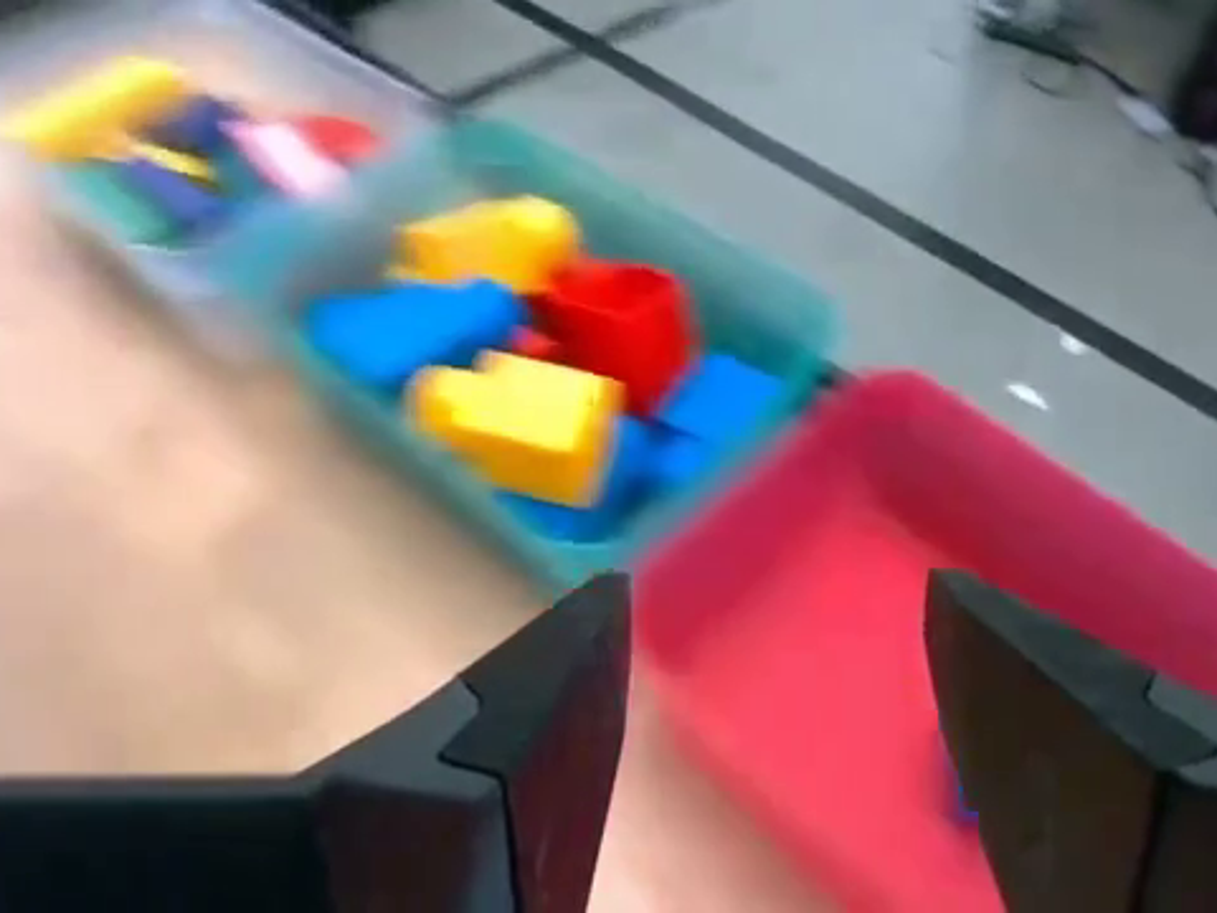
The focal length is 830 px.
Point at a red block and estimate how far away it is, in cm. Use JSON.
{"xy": [612, 308], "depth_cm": 28.6}
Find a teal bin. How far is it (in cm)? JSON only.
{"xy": [764, 315], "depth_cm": 28.7}
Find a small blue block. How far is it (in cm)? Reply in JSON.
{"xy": [721, 401], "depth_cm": 28.2}
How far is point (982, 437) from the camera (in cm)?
24.7
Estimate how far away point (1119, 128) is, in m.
1.948
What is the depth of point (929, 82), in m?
2.061
